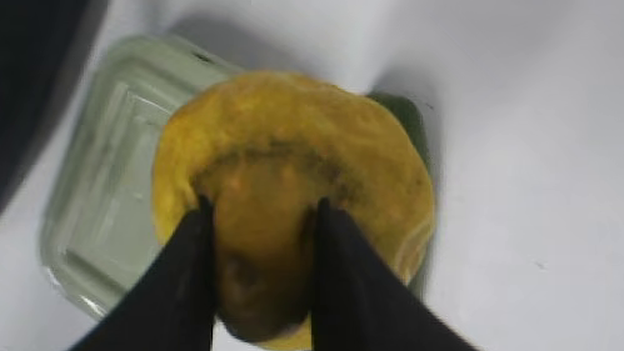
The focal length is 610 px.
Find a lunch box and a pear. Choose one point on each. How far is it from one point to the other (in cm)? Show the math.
Lunch box: at (111, 184), depth: about 30.2 cm
Pear: at (368, 159), depth: about 12.5 cm
Difference in the image plane: about 10.1 cm
Depth difference = 30.2 - 12.5 = 17.7 cm
Total distance = sqrt(difference in the image plane^2 + depth difference^2) = sqrt(10.1^2 + 17.7^2) = 20.4 cm
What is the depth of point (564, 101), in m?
0.28
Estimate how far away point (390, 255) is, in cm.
12.9
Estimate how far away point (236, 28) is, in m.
0.34
